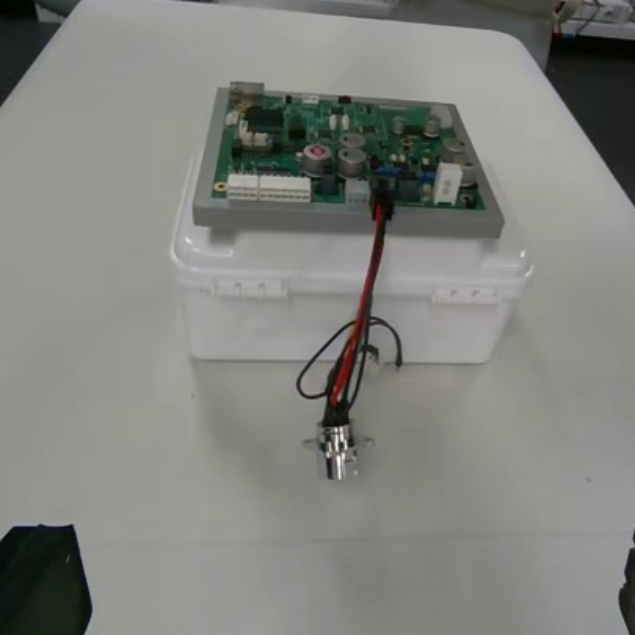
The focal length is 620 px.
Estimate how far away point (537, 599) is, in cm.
36.3
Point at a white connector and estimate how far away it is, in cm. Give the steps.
Pixel: (267, 188)
Edge pixels: (259, 188), (311, 188)
Apparent span = 311 − 259 = 52 px
Real span ≈ 3.1 cm
Distance from the camera = focal length × real span ÷ apparent span = 620 × 3.1 ÷ 52 = 37.0 cm
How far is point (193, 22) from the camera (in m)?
0.96
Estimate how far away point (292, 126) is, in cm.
44.3
